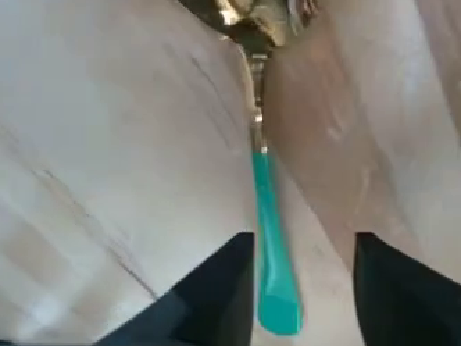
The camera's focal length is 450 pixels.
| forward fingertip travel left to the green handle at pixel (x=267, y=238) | 28 millimeters. |
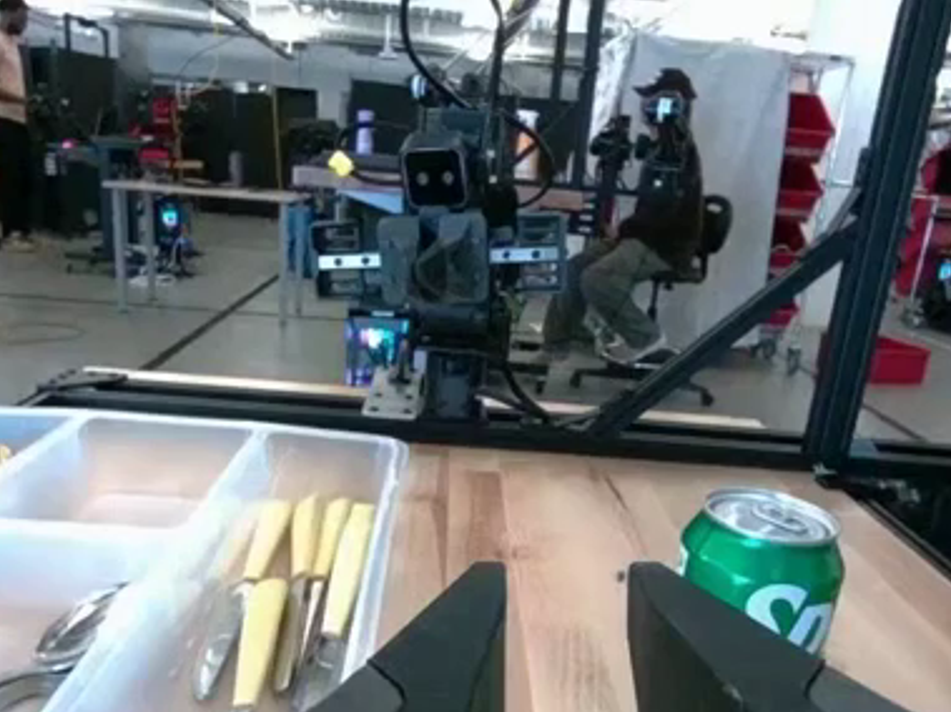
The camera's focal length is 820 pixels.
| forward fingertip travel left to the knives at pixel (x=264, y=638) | 241 millimeters. |
